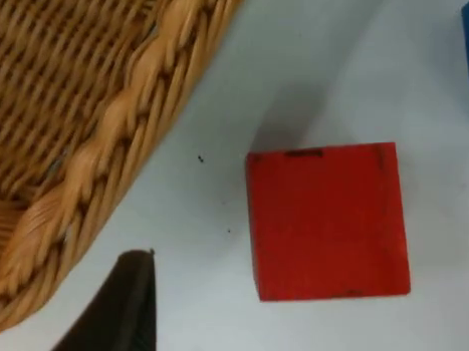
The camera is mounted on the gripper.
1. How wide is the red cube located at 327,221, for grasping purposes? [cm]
Around 4.9 centimeters across.
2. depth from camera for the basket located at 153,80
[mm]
Approximately 192 millimeters.
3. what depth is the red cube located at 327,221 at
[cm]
Estimated at 19.8 centimeters.
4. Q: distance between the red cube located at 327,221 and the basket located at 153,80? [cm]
Roughly 7.2 centimeters.
